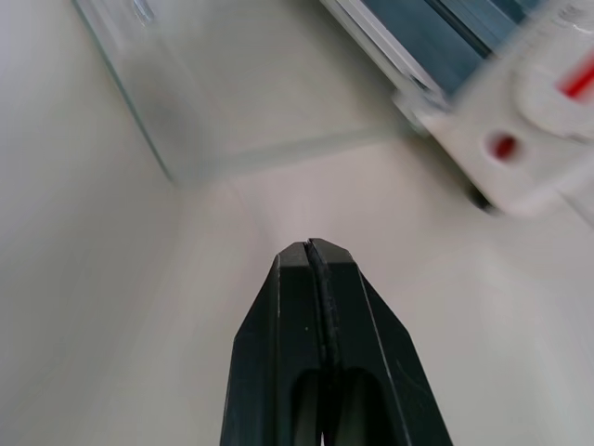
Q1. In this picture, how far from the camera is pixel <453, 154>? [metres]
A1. Roughly 0.196 metres

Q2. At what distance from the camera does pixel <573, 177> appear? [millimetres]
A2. Roughly 161 millimetres

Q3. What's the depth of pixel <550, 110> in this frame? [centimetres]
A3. Roughly 15.6 centimetres

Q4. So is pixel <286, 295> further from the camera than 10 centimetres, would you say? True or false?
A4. False

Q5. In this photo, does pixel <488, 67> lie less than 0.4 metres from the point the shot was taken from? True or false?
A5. True

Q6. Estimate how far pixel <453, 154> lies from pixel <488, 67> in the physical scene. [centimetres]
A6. Roughly 4.5 centimetres

